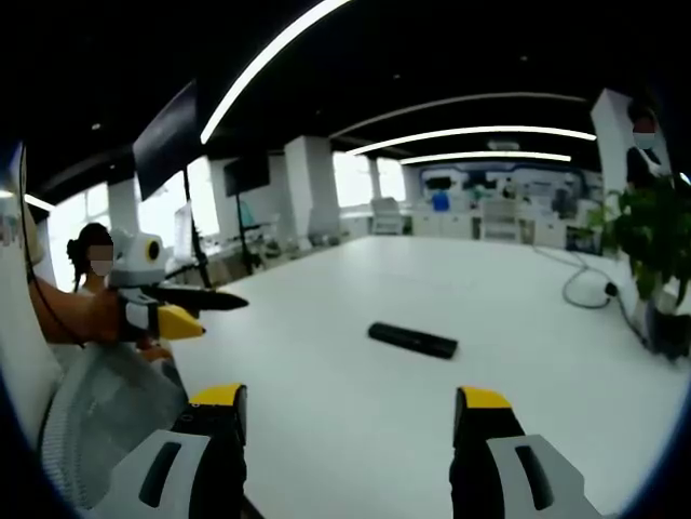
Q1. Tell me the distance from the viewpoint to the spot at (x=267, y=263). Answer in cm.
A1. 230.1

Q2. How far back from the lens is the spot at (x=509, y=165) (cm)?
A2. 362.3

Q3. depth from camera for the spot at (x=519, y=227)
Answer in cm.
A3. 196.4

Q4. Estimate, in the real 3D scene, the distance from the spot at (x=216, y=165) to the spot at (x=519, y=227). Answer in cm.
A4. 457.3

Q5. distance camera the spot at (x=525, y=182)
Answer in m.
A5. 3.378

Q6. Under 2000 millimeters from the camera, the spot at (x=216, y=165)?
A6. Nope

